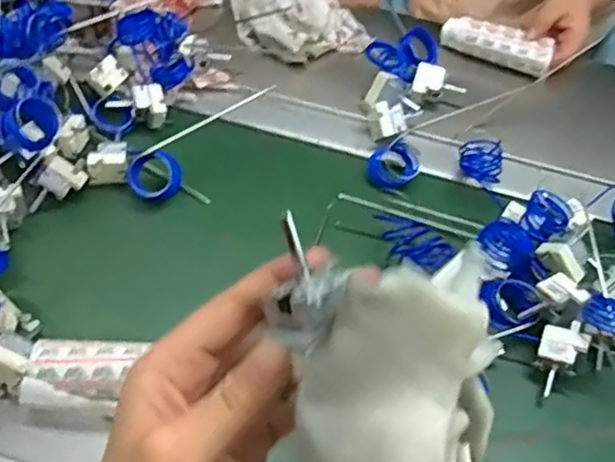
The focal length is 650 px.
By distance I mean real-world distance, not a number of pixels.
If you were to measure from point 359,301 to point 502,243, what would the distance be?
0.40 metres

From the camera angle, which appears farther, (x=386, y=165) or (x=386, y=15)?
(x=386, y=15)

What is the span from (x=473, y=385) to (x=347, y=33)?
1.964ft

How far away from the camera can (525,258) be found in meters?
0.58

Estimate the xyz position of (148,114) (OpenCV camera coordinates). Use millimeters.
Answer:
(-162, -119, 661)

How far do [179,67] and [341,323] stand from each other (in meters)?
0.52

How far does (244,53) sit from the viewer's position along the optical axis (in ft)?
2.40

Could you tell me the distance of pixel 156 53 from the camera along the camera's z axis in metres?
0.70

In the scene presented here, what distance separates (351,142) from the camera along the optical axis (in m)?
0.69

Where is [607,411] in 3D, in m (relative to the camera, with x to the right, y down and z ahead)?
(0.242, 0.146, 0.520)

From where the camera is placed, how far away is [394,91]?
0.69 m

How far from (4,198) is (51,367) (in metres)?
0.18

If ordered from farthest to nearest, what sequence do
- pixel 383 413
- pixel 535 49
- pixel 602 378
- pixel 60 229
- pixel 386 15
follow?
pixel 386 15 → pixel 535 49 → pixel 60 229 → pixel 602 378 → pixel 383 413

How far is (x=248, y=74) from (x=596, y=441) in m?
0.51

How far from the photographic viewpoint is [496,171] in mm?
655

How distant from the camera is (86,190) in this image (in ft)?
2.03

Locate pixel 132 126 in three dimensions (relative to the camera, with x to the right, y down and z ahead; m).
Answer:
(-0.182, -0.109, 0.673)

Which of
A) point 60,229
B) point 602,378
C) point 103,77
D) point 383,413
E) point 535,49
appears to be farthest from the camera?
point 535,49

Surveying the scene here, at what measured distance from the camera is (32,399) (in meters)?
0.47

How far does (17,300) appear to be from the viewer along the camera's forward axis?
21.64 inches

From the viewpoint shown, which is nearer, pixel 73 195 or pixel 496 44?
pixel 73 195

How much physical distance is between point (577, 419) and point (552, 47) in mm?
435

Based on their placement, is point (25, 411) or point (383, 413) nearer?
point (383, 413)
